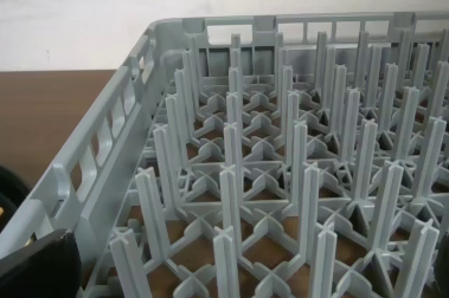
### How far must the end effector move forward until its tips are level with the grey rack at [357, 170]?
Approximately 195 millimetres.

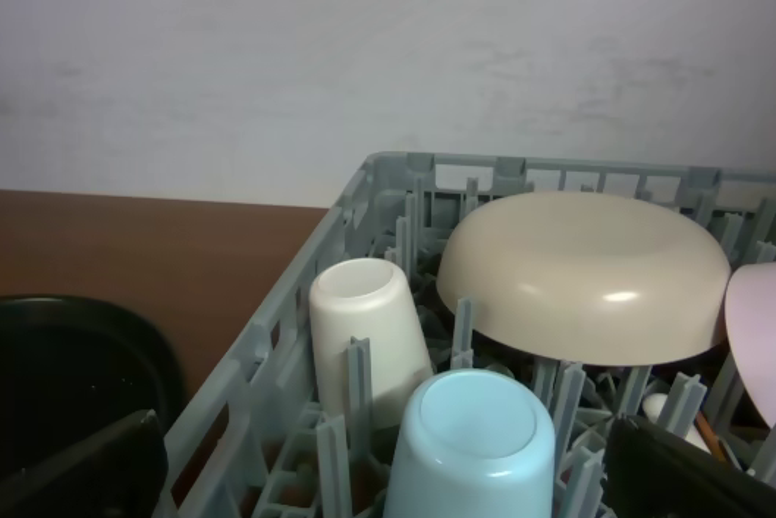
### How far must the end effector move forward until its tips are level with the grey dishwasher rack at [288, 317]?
Approximately 168 millimetres.

